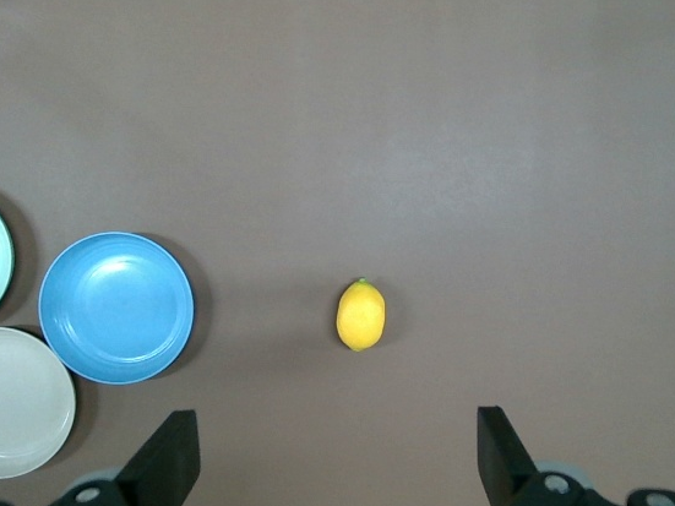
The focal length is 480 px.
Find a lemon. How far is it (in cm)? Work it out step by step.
Pixel: (360, 308)
Edges: (360, 278), (360, 349)
Apparent span = 349 − 278 = 71 px
Physical span ≈ 8.8 cm
Distance = focal length × physical span ÷ apparent span = 480 × 8.8 ÷ 71 = 59.5 cm
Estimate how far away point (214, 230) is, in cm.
62.9
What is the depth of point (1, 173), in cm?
62.2
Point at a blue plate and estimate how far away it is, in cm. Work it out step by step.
Pixel: (115, 304)
Edges: (39, 308), (192, 308)
Apparent span = 192 − 39 = 153 px
Physical span ≈ 19.6 cm
Distance = focal length × physical span ÷ apparent span = 480 × 19.6 ÷ 153 = 61.5 cm
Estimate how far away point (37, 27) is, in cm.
61.4
